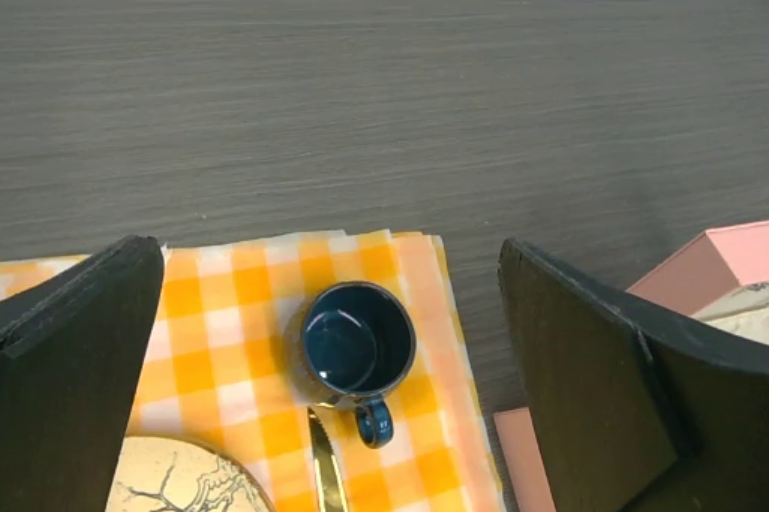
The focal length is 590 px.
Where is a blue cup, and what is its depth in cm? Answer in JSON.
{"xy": [351, 339], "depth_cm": 43.0}
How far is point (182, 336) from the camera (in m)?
0.405
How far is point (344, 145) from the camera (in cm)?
51.0
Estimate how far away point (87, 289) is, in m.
0.105
